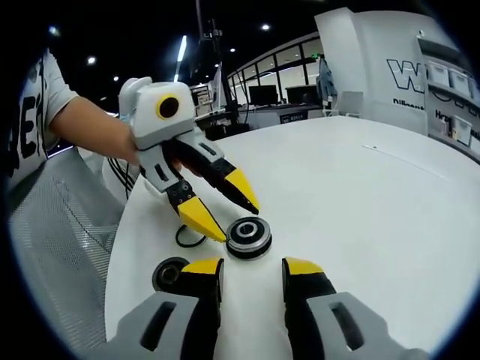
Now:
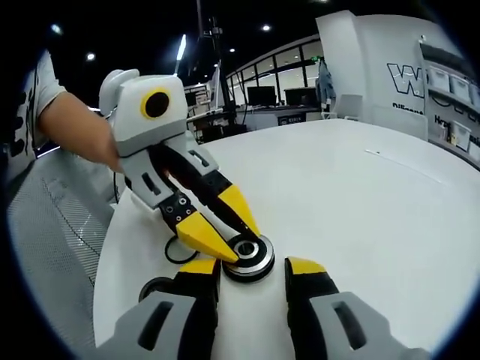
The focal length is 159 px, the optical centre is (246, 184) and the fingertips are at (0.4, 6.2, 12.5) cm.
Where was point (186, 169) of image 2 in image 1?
[197, 158]
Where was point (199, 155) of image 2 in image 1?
[207, 147]
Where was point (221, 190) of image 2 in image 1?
[227, 173]
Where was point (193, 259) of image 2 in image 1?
[200, 244]
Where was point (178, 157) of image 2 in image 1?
[190, 149]
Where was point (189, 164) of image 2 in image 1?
[199, 154]
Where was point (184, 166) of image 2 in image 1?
[195, 156]
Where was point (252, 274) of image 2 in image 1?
[251, 250]
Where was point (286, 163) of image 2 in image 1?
[287, 159]
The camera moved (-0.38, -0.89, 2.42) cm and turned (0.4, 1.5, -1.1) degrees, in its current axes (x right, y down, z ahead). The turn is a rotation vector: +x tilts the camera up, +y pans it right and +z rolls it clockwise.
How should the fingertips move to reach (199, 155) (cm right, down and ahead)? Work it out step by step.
In image 1: (207, 147)
Lens distortion: small
With the camera's turn undone = (207, 147) rotated by (-0.4, -1.5, 1.1) degrees = (203, 147)
Disparity in y = 147 − 155 = -8 px, too small to triangulate
Estimated depth ≈ 14.8 cm
Right of the camera ≈ -4.6 cm
Down from the camera ≈ -2.8 cm
From the fingertips = (right, down, depth) − fingertips = (-4.6, -2.8, 14.8) − (0.4, 6.2, 12.5) = (-5.0, -9.0, 2.3) cm
Would closing now pinch that exact spot? no
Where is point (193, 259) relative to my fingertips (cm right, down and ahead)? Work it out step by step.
In image 1: (200, 244)
Lens distortion: too large to triangulate
Estimated depth ≈ 13.5 cm
Right of the camera ≈ -5.2 cm
Down from the camera ≈ 7.2 cm
From the fingertips = (right, down, depth) − fingertips = (-5.2, 7.2, 13.5) − (0.4, 6.2, 12.5) = (-5.6, 1.0, 1.0) cm
Would closing now pinch that exact spot? no
